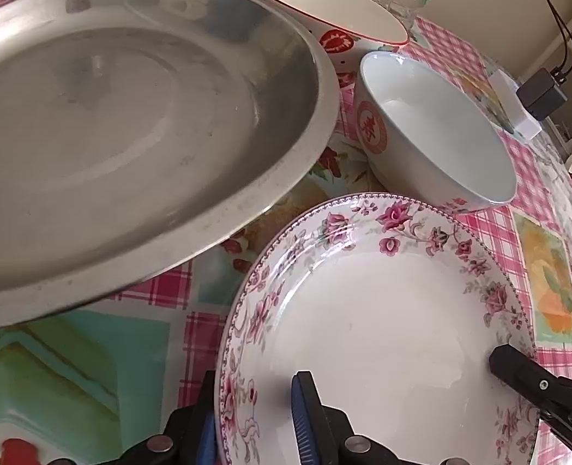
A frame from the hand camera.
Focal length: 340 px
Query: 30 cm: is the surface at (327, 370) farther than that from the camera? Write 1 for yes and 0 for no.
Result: 0
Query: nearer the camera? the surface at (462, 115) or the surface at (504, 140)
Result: the surface at (462, 115)
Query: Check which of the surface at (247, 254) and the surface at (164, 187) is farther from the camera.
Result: the surface at (247, 254)
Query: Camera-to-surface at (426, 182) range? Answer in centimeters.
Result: 14.6 cm
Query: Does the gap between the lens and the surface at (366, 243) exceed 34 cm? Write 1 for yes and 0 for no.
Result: 0
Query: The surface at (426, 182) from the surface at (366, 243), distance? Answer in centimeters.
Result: 4.2 cm
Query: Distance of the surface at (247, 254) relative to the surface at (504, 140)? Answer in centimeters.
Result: 34.6 cm
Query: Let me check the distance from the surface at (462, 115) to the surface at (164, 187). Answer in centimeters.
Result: 20.0 cm
